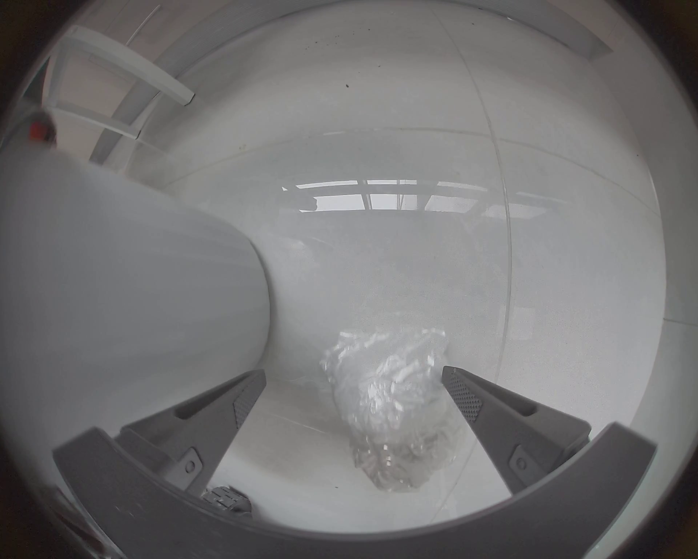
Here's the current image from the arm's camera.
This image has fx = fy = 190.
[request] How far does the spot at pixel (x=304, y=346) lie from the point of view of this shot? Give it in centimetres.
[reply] Approximately 16.2 centimetres
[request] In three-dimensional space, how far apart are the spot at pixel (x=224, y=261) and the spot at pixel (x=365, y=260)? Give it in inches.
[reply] Approximately 4.1 inches
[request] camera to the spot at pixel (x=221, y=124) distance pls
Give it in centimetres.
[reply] Approximately 18.3 centimetres
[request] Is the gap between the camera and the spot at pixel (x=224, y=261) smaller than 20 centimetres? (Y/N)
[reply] Y
